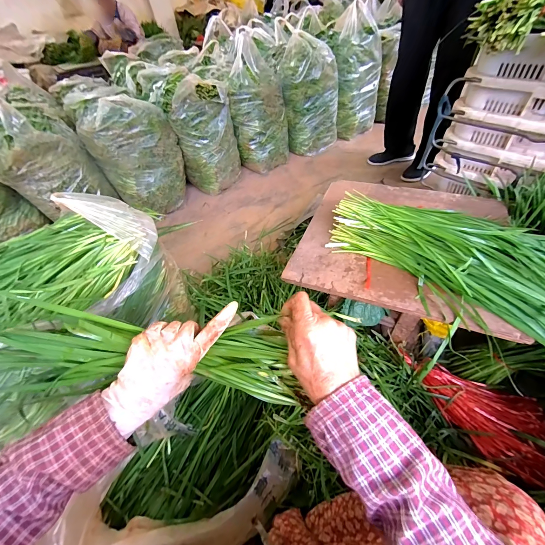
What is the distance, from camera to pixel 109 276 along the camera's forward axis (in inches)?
19.48

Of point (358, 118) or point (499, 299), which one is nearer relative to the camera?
point (499, 299)

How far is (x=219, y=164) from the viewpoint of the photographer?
1374 millimetres

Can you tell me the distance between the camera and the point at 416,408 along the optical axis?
2.177 feet

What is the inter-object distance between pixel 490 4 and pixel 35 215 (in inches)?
63.99

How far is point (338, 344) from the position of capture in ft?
0.92

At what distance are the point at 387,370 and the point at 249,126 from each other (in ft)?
4.33

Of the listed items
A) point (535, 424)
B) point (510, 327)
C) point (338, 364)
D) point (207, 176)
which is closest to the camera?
point (338, 364)

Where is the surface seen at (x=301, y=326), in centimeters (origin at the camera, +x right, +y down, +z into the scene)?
(3.0, 5.6, 28.6)

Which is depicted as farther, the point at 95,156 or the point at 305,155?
the point at 305,155

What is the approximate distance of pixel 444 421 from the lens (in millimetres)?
631

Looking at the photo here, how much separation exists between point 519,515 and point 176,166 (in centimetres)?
147.1

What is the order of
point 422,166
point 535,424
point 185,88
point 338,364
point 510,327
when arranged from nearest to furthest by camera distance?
1. point 338,364
2. point 510,327
3. point 535,424
4. point 422,166
5. point 185,88

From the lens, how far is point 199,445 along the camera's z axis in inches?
26.24

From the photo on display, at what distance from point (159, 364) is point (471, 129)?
952mm

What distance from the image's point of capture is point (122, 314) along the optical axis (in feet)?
1.78

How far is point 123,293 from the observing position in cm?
51.9

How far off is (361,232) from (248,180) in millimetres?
1126

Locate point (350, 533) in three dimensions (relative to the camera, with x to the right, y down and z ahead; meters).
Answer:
(0.105, 0.351, 0.368)

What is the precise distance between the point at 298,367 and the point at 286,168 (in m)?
1.52

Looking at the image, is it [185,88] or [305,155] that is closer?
[185,88]

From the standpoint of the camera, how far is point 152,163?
1.23 meters

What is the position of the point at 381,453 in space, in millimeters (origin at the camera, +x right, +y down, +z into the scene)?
(91, 153, 230)
